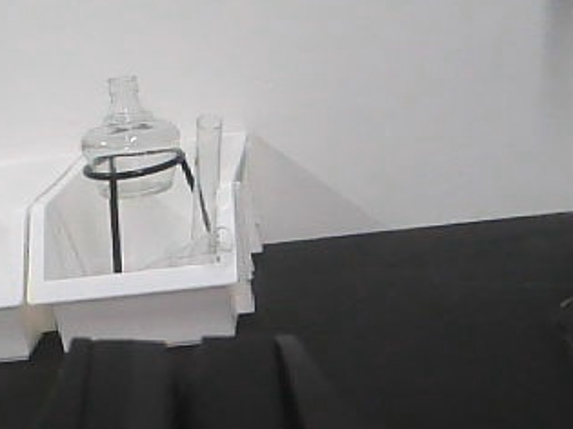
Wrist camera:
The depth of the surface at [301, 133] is 83cm.
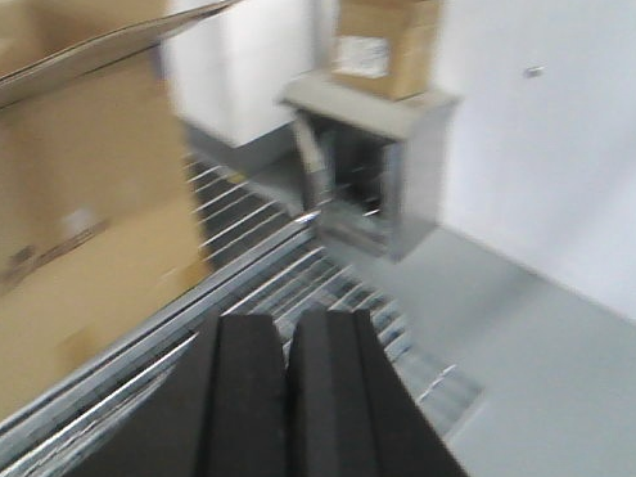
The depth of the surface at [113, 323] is 102cm.
